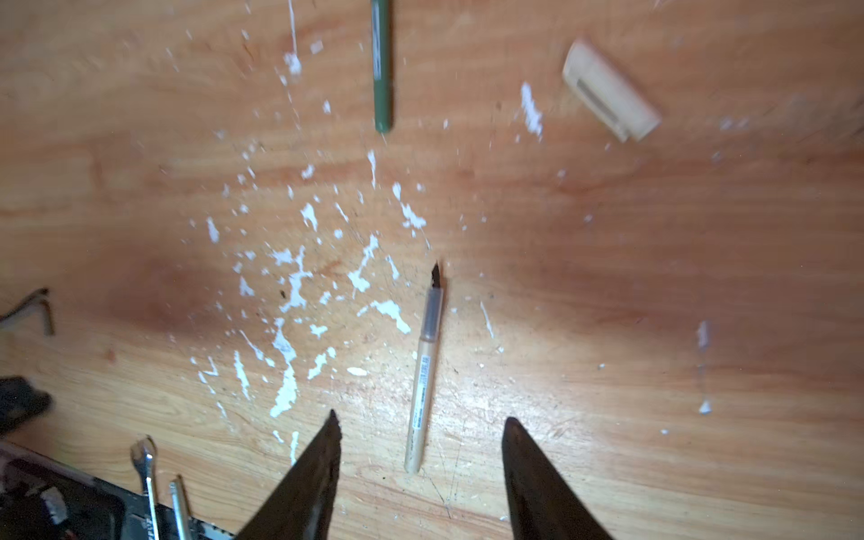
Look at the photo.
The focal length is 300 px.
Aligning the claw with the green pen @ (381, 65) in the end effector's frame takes 0.9 in to the left and 4.1 in up.
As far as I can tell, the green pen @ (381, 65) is 7.6 in from the camera.
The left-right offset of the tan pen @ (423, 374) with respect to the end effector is 0.1 in to the right.
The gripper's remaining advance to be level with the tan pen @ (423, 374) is 3.0 in.
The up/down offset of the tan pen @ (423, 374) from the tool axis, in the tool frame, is 2.2 in down.
